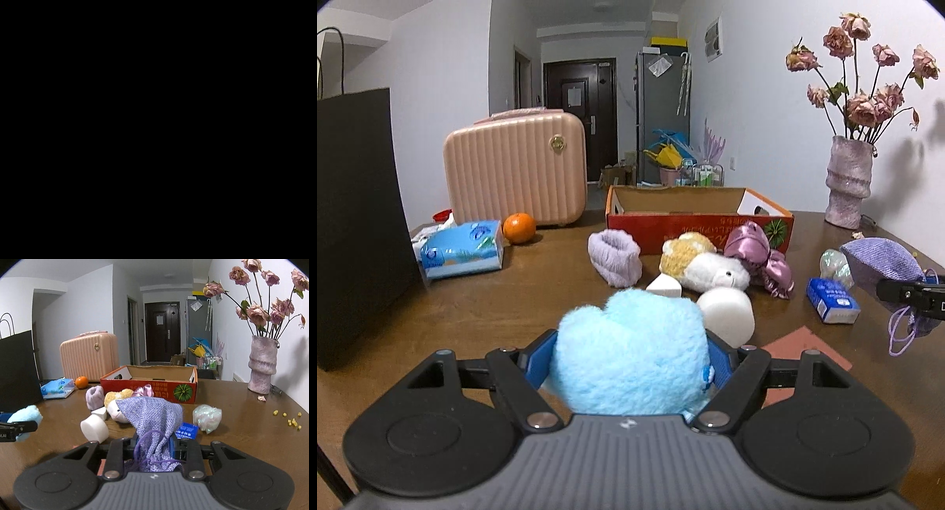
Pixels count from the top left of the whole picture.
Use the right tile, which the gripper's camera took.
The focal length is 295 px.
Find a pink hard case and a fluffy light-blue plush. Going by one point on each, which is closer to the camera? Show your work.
Pink hard case: at (518, 168), depth ≈ 53.7 cm
Fluffy light-blue plush: at (631, 353), depth ≈ 11.5 cm
Depths: 11.5 < 53.7
Answer: fluffy light-blue plush
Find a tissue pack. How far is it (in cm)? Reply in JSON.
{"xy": [462, 249], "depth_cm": 40.4}
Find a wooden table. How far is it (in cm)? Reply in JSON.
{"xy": [474, 305], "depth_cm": 35.1}
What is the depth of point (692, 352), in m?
0.12
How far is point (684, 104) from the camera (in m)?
2.80
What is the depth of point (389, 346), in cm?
26.3
